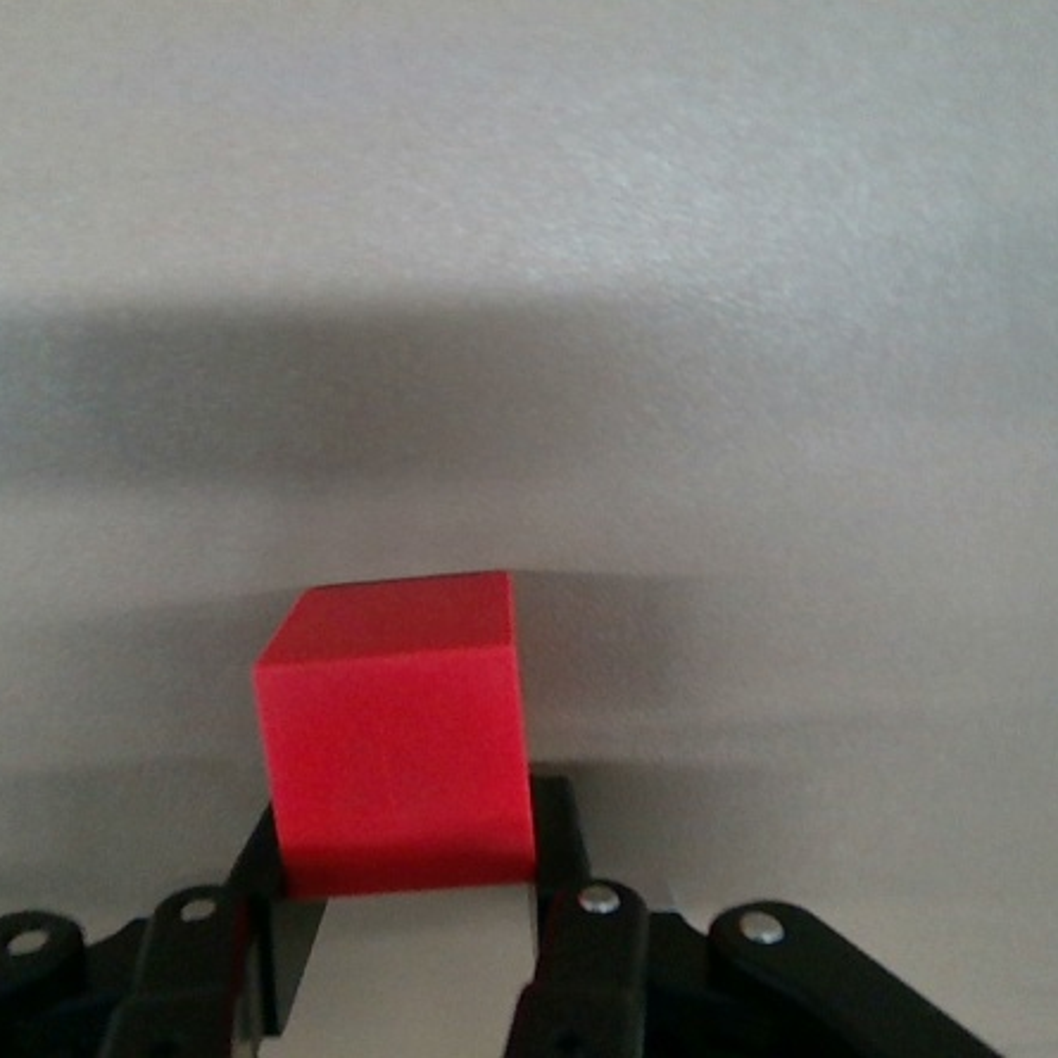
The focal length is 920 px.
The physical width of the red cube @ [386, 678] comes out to 34 millimeters.
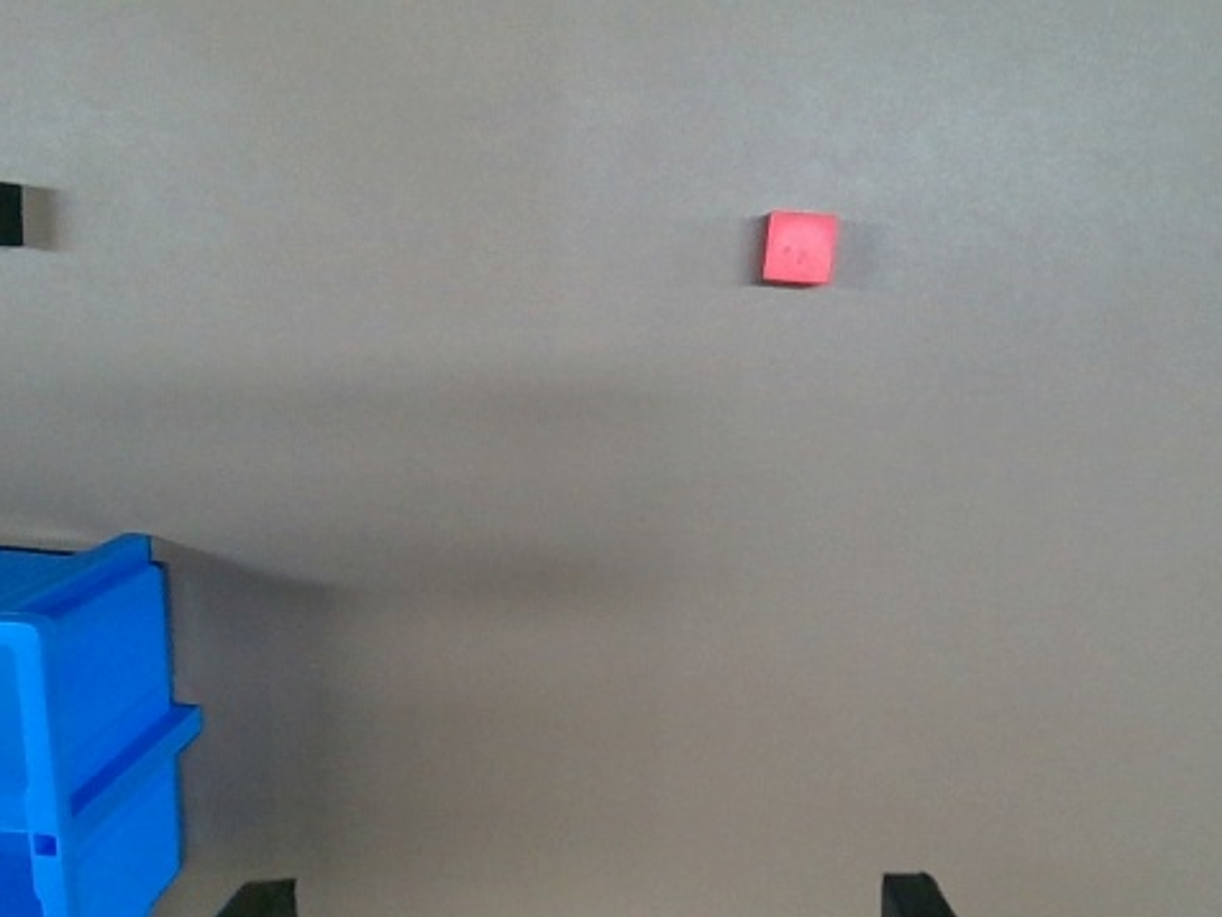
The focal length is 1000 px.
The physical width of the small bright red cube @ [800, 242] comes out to 35 millimeters.
